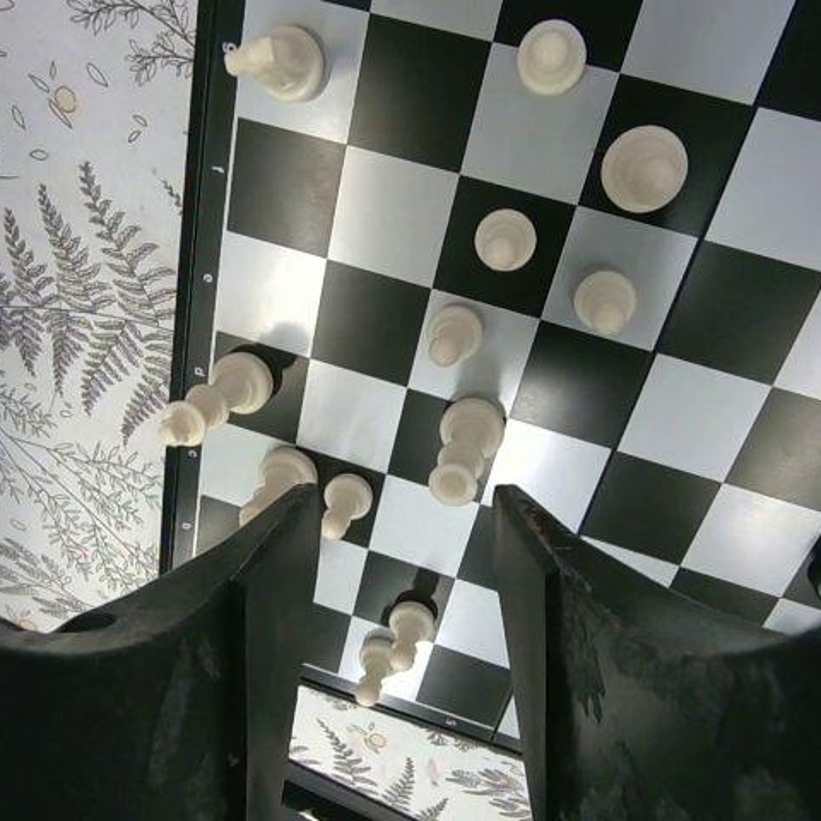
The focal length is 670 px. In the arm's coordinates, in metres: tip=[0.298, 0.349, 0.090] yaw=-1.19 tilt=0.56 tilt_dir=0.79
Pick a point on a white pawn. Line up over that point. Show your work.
White pawn: at (472, 426)
Where the gripper would land: (435, 442)
Gap right in the image ~ 0.009 m
Gap up in the image ~ 0.000 m
Image right, in the arm's axes = (cos(yaw), sin(yaw)) = (cos(-1.19), sin(-1.19)) = (0.372, -0.928)
Image up, in the arm's axes = (-sin(yaw), cos(yaw)) = (0.928, 0.372)
Move = gap right * image right + gap up * image up = 0.009 * (0.372, -0.928) + 0.000 * (0.928, 0.372) = (0.003, -0.008) m
New position = tip + move = (0.298, 0.349) + (0.003, -0.008) = (0.301, 0.341) m
Length of the move = sqrt(0.003**2 + (-0.008)**2) = 0.009 m
Lined up already (within 0.02 m)? 0.009 < 0.02, so yes
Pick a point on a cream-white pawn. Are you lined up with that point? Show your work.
Cream-white pawn: at (346, 496)
Where the gripper would land: (435, 442)
Gap right in the image ~ -0.033 m
Gap up in the image ~ -0.030 m
Image right, in the arm's axes = (cos(yaw), sin(yaw)) = (cos(-1.19), sin(-1.19)) = (0.372, -0.928)
Image up, in the arm's axes = (-sin(yaw), cos(yaw)) = (0.928, 0.372)
Move = gap right * image right + gap up * image up = -0.033 * (0.372, -0.928) + (-0.030) * (0.928, 0.372) = (-0.040, 0.019) m
New position = tip + move = (0.298, 0.349) + (-0.040, 0.019) = (0.258, 0.368) m
Length of the move = sqrt((-0.040)**2 + 0.019**2) = 0.044 m
Lined up (within 0.02 m)? 0.044 >= 0.02, so no
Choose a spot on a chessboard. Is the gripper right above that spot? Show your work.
Chessboard: at (712, 443)
Where the gripper would land: (435, 442)
Gap right in the image ~ 0.076 m
Gap up in the image ~ -0.004 m
Image right, in the arm's axes = (cos(yaw), sin(yaw)) = (cos(-1.19), sin(-1.19)) = (0.372, -0.928)
Image up, in the arm's axes = (-sin(yaw), cos(yaw)) = (0.928, 0.372)
Move = gap right * image right + gap up * image up = 0.076 * (0.372, -0.928) + (-0.004) * (0.928, 0.372) = (0.025, -0.072) m
New position = tip + move = (0.298, 0.349) + (0.025, -0.072) = (0.323, 0.277) m
Length of the move = sqrt(0.025**2 + (-0.072)**2) = 0.076 m
Lined up (within 0.02 m)? 0.076 >= 0.02, so no
